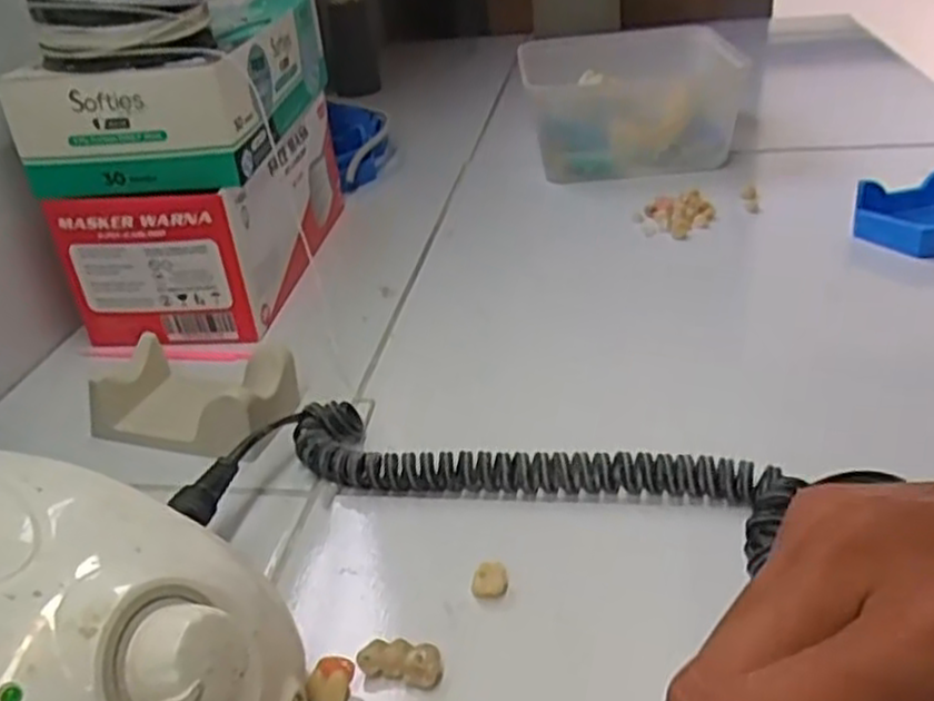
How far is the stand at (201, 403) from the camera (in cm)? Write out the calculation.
Opposite edges: (88, 382), (299, 405)
Real span ≈ 10.1 cm
Span in pixels = √((299 - 88)² + (405 - 382)²) = 212 px
Focal length ≈ 850 px
Depth = focal length · real span / span in pixels = 850 · 10.1 / 212 = 40.5 cm
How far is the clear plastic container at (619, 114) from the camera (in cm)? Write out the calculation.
Opposite edges: (523, 86), (750, 66)
Real span ≈ 18.4 cm
Span in pixels = √((750 - 523)² + (86 - 66)²) = 228 px
Depth = focal length · real span / span in pixels = 850 · 18.4 / 228 = 68.6 cm
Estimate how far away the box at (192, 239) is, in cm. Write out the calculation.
Opposite edges: (73, 297), (344, 197)
Real span ≈ 18.0 cm
Span in pixels = √((344 - 73)² + (297 - 197)²) = 289 px
Depth = focal length · real span / span in pixels = 850 · 18.0 / 289 = 52.9 cm
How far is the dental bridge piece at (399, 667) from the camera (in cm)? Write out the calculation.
Opposite edges: (356, 655), (443, 672)
Real span ≈ 2.8 cm
Span in pixels = √((443 - 356)² + (672 - 655)²) = 89 px
Depth = focal length · real span / span in pixels = 850 · 2.8 / 89 = 26.7 cm
